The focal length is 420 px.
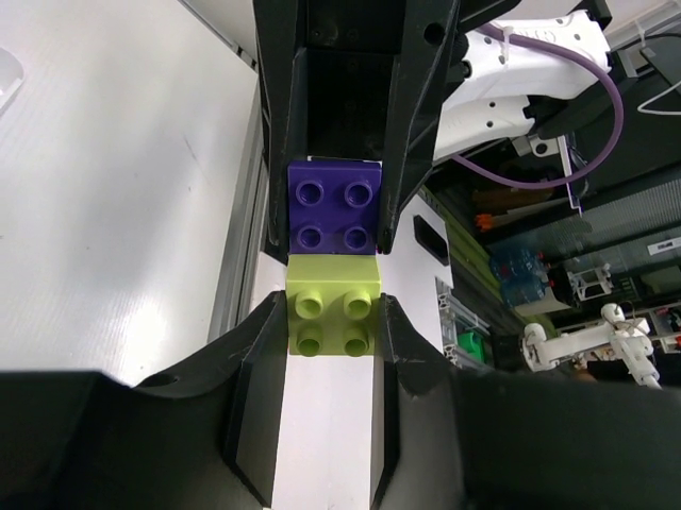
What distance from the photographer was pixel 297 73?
159mm

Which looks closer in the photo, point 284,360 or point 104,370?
point 284,360

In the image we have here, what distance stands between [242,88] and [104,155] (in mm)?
276

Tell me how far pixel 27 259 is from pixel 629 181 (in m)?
4.690

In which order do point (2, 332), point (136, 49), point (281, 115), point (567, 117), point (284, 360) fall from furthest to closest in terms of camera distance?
1. point (136, 49)
2. point (567, 117)
3. point (2, 332)
4. point (281, 115)
5. point (284, 360)

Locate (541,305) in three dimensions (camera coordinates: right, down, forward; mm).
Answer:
(2140, 497, 4439)

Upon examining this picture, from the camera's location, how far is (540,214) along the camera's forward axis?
14.504 feet

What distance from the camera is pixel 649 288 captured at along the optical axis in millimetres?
4502

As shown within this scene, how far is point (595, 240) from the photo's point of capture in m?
4.522

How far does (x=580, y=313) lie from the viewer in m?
4.645

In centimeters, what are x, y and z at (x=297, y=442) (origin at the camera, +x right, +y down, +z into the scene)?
(-0.9, 3.7, 8.3)

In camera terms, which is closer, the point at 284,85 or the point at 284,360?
the point at 284,360

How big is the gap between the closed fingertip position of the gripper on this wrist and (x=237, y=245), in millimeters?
381

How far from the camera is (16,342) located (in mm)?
301

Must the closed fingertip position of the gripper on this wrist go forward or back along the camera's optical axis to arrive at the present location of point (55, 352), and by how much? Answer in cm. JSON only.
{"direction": "forward", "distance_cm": 16.9}

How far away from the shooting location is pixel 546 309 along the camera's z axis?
14.602 ft

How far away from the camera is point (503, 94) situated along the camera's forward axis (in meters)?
0.377

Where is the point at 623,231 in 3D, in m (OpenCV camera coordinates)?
(3.037, -0.300, 4.449)

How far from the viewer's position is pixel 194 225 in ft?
1.530

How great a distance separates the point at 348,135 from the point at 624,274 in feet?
17.623

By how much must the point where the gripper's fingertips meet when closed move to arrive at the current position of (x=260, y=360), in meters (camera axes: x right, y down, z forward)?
(-0.011, 0.004, -0.063)

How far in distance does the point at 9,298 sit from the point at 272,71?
0.286m

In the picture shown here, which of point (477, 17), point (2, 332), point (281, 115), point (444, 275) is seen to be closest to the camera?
point (281, 115)

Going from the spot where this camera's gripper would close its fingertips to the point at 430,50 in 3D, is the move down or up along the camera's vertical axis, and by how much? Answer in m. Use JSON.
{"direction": "up", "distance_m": 0.093}

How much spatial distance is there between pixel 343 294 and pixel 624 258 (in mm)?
5394

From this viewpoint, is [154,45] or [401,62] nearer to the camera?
[401,62]

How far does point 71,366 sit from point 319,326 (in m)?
0.286
